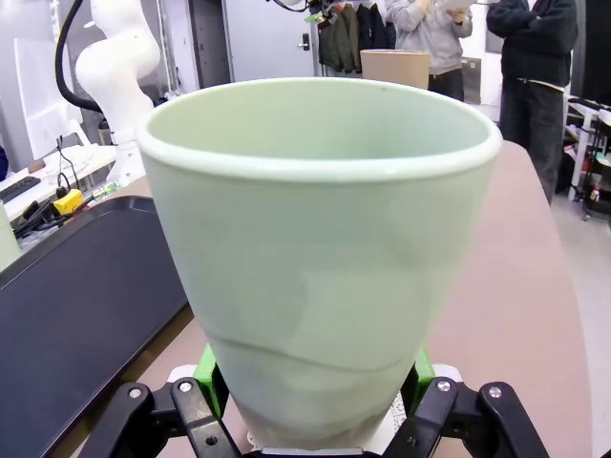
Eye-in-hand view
- Can you tell how far the point at (312, 49) is from the camera? (in millimetres) Number only.
= 3597
- Which one is more distant from the lens: the point at (98, 405) or the point at (144, 31)?
= point at (144, 31)
- How far are the point at (221, 39) and the point at (34, 364) from each other? (in millimetres) Number only.
= 5407
- Which has more distance from the camera: the point at (221, 39) or the point at (187, 114)?
= point at (221, 39)
- I'd like to know which is nearer the camera: the point at (158, 86) or the point at (34, 364).
= point at (34, 364)
- Please determine how far apart the point at (312, 49) and the point at (144, 31) are. (in millimetres) Number only.
= 3510
